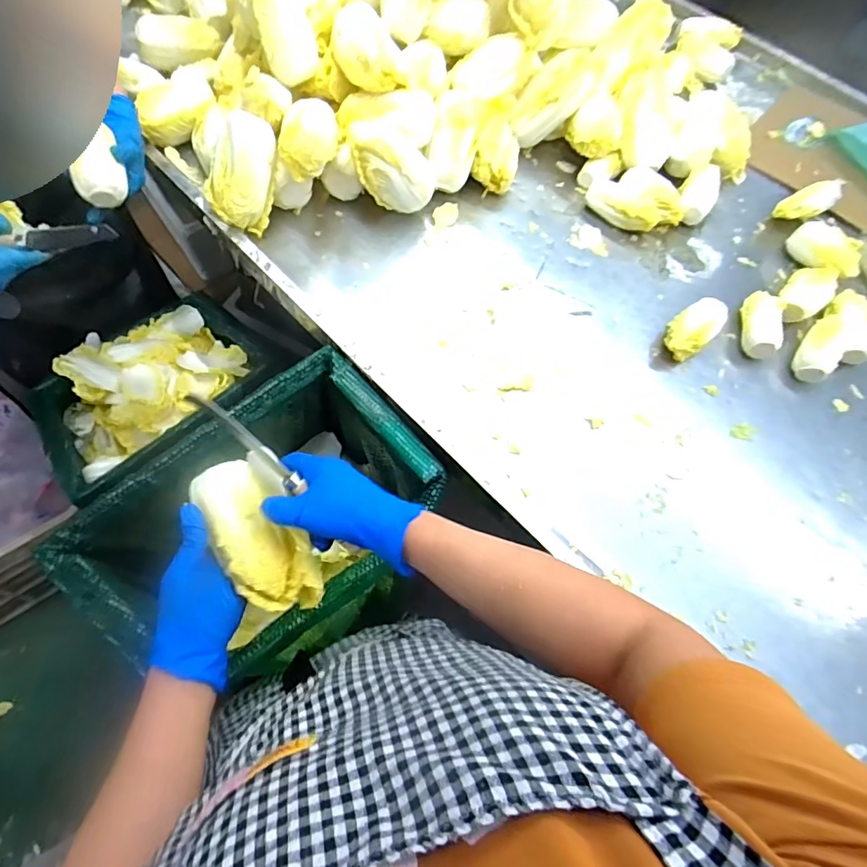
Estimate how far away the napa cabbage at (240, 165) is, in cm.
70.5
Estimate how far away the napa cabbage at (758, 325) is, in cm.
69.3
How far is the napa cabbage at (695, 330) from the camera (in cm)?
68.3
